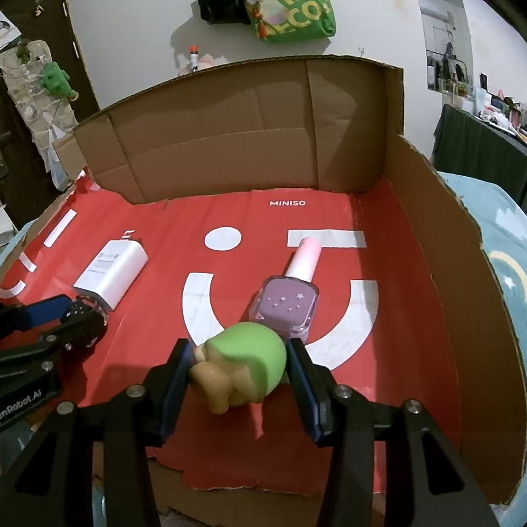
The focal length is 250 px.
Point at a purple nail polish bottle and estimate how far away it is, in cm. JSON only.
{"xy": [285, 303], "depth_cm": 13.5}
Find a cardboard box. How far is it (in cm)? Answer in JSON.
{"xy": [294, 121], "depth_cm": 18.6}
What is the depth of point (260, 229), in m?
0.212
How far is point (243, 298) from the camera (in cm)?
16.6
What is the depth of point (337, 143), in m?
0.189
